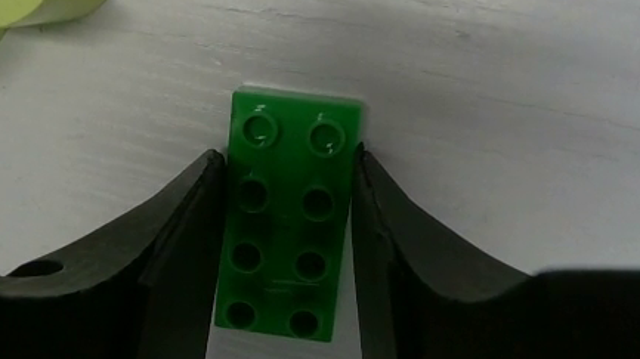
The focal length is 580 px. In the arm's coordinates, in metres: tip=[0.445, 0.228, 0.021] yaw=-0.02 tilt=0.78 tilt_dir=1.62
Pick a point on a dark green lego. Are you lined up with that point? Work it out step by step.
Dark green lego: at (291, 141)
Spot straight below the gripper: (289, 166)
Error right in the picture ~ 0.002 m
Error up in the picture ~ 0.008 m
Picture right, in the arm's axes = (cos(yaw), sin(yaw)) = (cos(-0.02), sin(-0.02)) = (1.000, -0.020)
Picture up, in the arm's axes = (-sin(yaw), cos(yaw)) = (0.020, 1.000)
Move = error right * picture right + error up * picture up = 0.002 * (1.000, -0.020) + 0.008 * (0.020, 1.000) = (0.002, 0.008) m
Target = tip + move = (0.445, 0.228) + (0.002, 0.008) = (0.447, 0.236) m
Length of the move = sqrt(0.002**2 + 0.008**2) = 0.008 m
Lined up (within 0.02 m)? 0.008 < 0.02, so yes
